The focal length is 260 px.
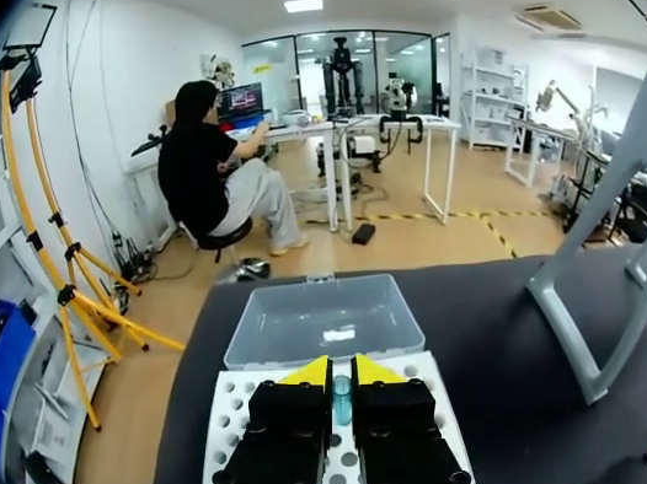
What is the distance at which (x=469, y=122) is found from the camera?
3.53m

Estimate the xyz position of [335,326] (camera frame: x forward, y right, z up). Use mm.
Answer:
(227, 10, -76)

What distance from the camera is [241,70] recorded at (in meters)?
4.27

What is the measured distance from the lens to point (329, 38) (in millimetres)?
4157

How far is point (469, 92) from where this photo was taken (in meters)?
3.34

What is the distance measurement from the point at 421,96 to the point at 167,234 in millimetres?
5329

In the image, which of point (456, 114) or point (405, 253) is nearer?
point (405, 253)

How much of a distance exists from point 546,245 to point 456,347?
1.99 meters

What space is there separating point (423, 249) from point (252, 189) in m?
1.08

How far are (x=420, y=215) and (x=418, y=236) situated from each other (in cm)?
30.5

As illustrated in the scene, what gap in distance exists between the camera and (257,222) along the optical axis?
205.7cm

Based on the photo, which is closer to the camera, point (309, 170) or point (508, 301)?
point (508, 301)

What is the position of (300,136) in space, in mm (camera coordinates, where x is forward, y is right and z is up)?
(1425, -137, 609)

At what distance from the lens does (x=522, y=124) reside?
207.4 cm

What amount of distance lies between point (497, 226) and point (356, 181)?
1.43 metres

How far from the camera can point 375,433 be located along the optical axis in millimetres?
62

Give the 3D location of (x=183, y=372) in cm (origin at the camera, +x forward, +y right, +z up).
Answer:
(20.0, -13.6, -12.1)

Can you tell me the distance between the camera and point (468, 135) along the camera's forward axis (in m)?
3.67

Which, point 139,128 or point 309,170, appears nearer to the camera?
point 139,128

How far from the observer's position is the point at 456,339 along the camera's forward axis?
203 mm

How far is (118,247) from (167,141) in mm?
1174

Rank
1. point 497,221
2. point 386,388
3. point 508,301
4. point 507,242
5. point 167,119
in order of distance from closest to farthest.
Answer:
point 386,388 → point 508,301 → point 507,242 → point 497,221 → point 167,119

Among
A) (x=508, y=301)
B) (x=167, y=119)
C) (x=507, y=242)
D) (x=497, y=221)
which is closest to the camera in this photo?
(x=508, y=301)
